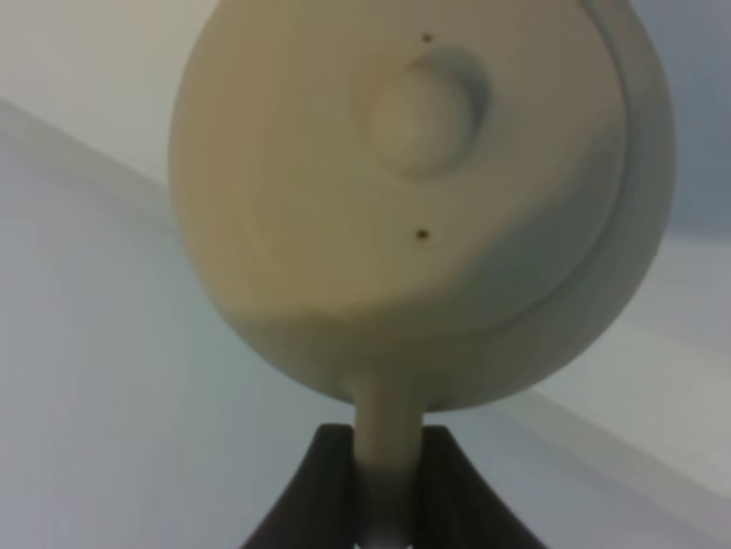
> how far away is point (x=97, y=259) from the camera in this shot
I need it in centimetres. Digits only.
42.7
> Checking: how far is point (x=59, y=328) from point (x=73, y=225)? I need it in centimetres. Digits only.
6.3
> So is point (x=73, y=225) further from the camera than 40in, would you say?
no
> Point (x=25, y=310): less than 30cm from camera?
no
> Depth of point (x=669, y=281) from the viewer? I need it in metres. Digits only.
0.272
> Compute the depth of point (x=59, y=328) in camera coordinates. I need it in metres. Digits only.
0.422
